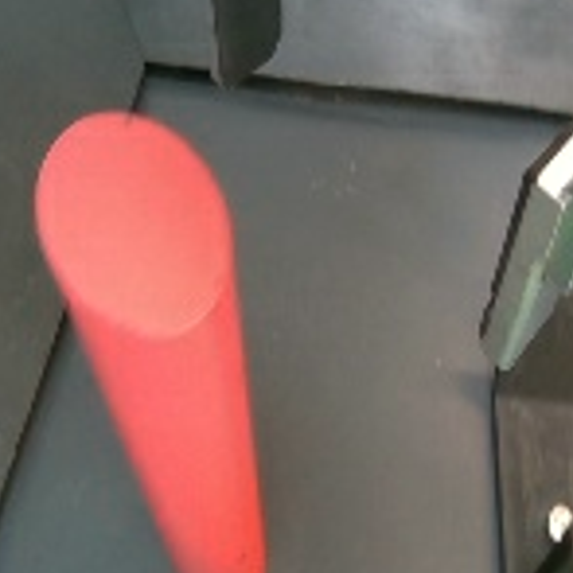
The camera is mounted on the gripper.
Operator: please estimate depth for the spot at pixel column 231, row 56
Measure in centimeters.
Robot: Roughly 15.4 cm from the viewpoint.
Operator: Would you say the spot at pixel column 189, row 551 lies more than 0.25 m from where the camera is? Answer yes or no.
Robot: no
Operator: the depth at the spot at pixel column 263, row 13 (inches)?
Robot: That's 6.0 in.
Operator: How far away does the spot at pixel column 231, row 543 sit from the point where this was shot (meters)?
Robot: 0.199 m from the camera.
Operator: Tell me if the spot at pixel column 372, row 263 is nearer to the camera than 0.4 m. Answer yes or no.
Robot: yes
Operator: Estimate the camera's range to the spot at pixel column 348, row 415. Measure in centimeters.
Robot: Somewhere near 27.7 cm.
